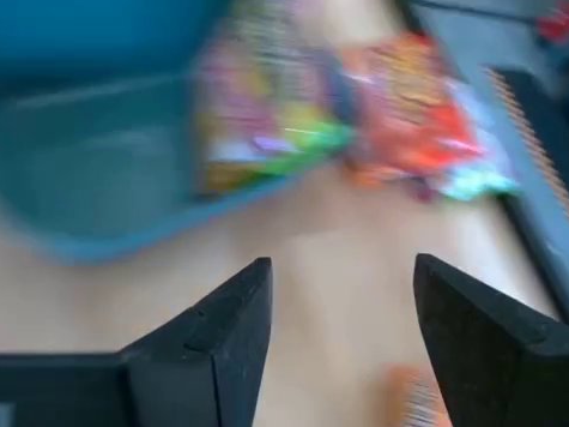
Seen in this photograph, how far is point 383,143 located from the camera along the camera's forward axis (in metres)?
0.305

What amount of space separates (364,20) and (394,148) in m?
0.209

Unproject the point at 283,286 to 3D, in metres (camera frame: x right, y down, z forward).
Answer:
(0.000, 0.046, 0.251)

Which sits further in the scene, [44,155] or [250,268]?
[44,155]

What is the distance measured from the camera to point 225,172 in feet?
0.782

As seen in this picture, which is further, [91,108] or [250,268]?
[91,108]

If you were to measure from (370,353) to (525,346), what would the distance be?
20.5 cm

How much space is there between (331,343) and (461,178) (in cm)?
19.5

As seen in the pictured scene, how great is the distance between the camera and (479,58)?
2360mm

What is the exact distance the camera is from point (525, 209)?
1.230 feet

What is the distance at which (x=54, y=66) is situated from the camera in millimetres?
244

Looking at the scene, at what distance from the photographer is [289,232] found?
0.891 ft

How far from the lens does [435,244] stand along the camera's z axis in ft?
1.046

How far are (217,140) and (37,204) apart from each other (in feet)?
0.346

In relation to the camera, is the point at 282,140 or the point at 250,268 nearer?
the point at 250,268

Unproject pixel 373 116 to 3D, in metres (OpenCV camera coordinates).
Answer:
(0.072, -0.078, 0.311)

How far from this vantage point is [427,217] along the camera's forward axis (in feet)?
1.081

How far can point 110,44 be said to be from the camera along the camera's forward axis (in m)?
0.251

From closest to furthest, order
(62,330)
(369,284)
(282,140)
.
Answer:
(62,330), (282,140), (369,284)

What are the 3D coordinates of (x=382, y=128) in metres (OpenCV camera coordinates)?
(0.079, -0.068, 0.308)

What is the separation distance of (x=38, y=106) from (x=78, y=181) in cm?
5.8

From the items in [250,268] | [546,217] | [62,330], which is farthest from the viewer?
[546,217]

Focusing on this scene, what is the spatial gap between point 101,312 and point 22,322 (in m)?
0.034
